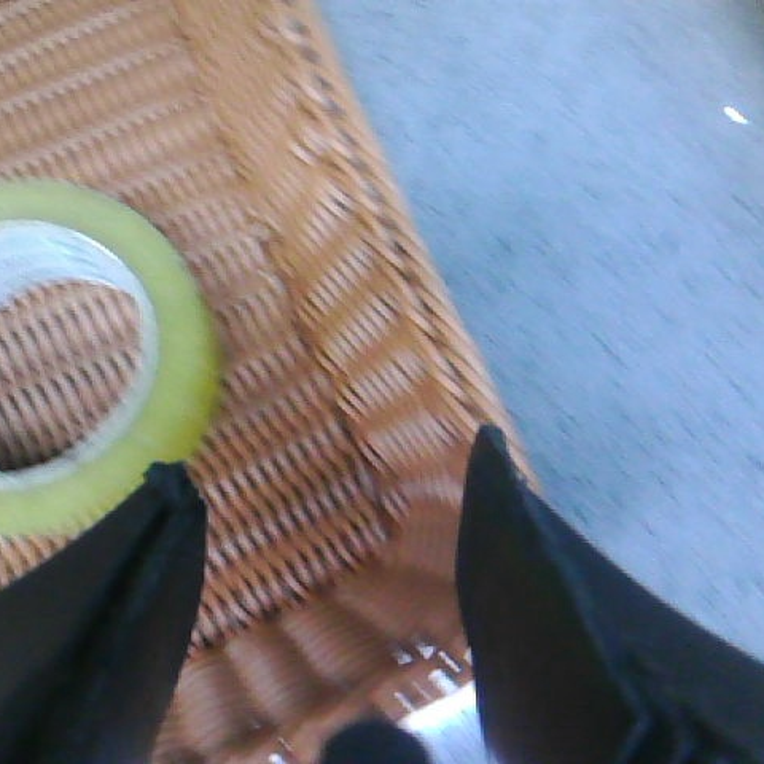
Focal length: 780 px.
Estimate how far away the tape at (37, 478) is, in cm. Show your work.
Actual size ~ 10.9 cm
Edges: (27, 182), (27, 534)
Size in pixels = 534 - 182 = 352 px
Depth = focal length * actual size / size in pixels = 780 * 10.9 / 352 = 24.2 cm
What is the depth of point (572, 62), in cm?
33.7
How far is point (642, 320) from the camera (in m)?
0.310
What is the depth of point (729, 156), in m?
0.327
